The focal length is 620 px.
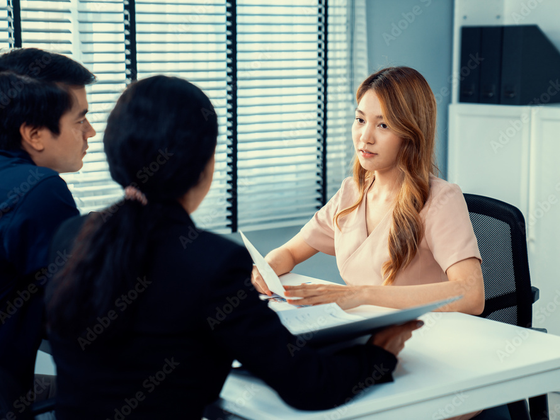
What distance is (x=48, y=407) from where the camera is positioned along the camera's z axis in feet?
4.32

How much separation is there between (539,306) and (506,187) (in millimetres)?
622

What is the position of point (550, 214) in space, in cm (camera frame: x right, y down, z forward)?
(130, 2, 298)

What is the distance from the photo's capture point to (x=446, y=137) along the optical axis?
3541 mm

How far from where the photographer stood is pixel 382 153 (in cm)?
181

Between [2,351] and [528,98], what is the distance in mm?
2697

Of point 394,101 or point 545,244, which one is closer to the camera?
point 394,101

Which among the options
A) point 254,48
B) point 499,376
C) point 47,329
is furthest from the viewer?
point 254,48

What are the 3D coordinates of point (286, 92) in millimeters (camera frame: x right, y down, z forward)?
(35, -595, 3129)

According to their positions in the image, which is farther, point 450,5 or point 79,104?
point 450,5

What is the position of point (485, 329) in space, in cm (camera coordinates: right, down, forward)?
(48, 28, 143)

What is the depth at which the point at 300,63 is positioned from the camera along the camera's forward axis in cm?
314

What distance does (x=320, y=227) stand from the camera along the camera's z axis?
6.72ft

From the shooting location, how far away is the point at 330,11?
313cm

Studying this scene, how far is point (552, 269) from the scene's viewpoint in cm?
300

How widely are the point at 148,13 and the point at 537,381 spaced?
2202 mm

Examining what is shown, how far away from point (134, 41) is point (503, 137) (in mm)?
1863

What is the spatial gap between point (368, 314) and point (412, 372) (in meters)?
0.32

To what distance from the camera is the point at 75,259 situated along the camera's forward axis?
95 cm

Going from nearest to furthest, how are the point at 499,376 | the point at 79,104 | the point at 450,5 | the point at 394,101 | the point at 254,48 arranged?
the point at 499,376 → the point at 79,104 → the point at 394,101 → the point at 254,48 → the point at 450,5

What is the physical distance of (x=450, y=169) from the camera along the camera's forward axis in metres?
3.43

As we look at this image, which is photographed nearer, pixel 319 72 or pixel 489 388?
pixel 489 388

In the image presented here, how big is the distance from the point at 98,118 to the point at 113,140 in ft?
5.91
